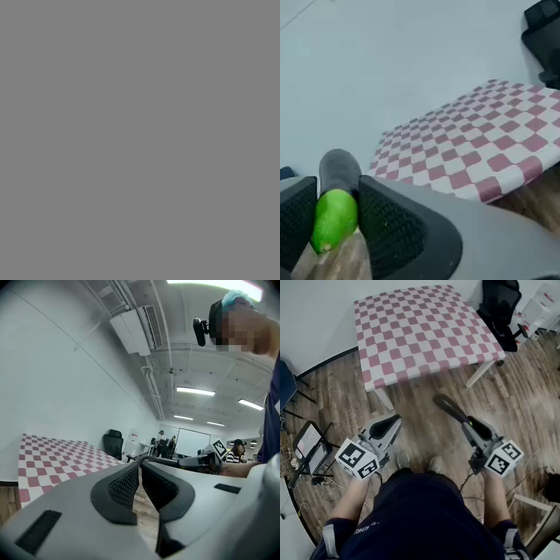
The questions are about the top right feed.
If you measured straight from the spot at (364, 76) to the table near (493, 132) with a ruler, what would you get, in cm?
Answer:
roughly 102.4 cm
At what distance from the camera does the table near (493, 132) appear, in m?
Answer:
roughly 0.805 m
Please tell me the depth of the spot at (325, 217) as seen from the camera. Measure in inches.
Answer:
roughly 3.6 in
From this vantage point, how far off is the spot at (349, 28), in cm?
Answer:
roughly 115.1 cm
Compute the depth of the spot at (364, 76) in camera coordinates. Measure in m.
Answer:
roughly 1.316 m
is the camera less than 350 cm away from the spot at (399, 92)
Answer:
yep
